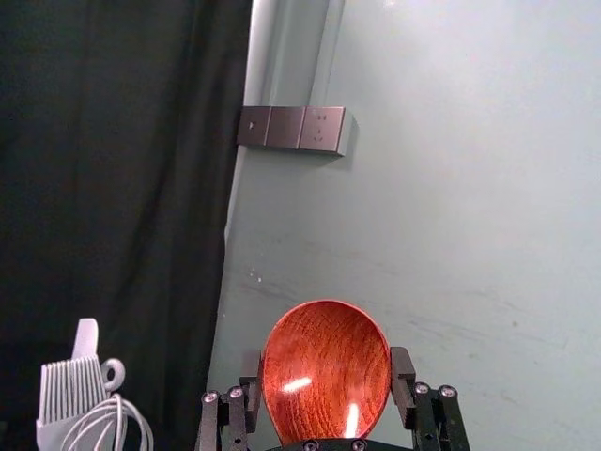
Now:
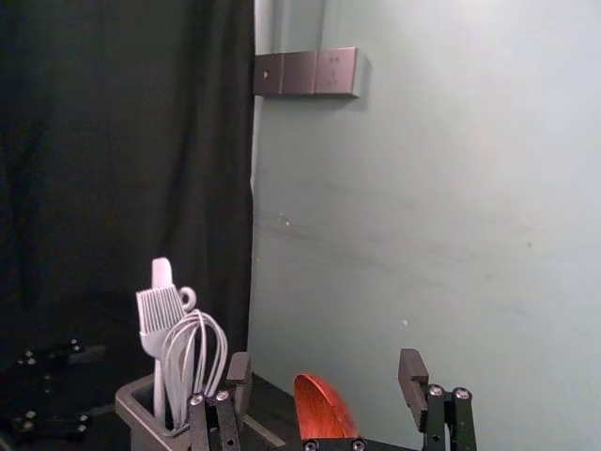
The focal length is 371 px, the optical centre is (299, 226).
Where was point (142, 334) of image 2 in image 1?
[39, 424]
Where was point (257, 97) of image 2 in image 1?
[241, 147]
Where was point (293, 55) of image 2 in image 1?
[281, 109]
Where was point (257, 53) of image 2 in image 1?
[245, 104]
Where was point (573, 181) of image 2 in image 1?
[560, 260]
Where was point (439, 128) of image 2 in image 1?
[424, 194]
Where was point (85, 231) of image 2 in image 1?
[32, 271]
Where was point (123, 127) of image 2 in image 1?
[93, 163]
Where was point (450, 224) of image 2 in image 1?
[432, 295]
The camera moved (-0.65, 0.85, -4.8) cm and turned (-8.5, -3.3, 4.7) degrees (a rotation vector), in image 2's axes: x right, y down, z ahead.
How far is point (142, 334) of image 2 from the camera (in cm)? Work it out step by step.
In image 1: (39, 424)
Lens distortion: small
Corrected for the turn = (39, 424) rotated by (8.5, 3.3, -4.7) degrees = (98, 370)
Parallax in x = 98 - 142 = -44 px
Pixels from centre = 98 - 299 = -201 px
Depth = (focal length · move right - pixels from centre · move ahead) / parallax = (371 · (-0.65) - (-201) · (-4.8)) / (-44) = (-241.15 - 964.8) / (-44) = -1205.95 / (-44) = 27.4 cm
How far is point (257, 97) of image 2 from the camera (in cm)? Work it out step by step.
In image 1: (241, 147)
Lens distortion: small
Corrected for the turn = (241, 147) rotated by (8.5, 3.3, -4.7) degrees = (252, 93)
Parallax in x = 252 - 257 = -5 px, too small to triangulate
Estimated depth ≈ 89.2 cm
